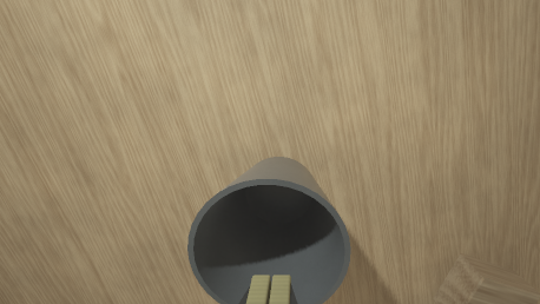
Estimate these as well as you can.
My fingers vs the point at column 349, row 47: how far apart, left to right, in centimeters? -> 4.3 cm right
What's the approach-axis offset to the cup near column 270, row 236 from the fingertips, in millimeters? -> 114 mm
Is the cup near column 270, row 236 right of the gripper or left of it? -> left
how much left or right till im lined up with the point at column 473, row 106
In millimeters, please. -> 135 mm right
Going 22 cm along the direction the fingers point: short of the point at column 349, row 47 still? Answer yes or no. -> no
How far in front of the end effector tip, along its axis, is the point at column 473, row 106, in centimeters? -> 13.7 cm
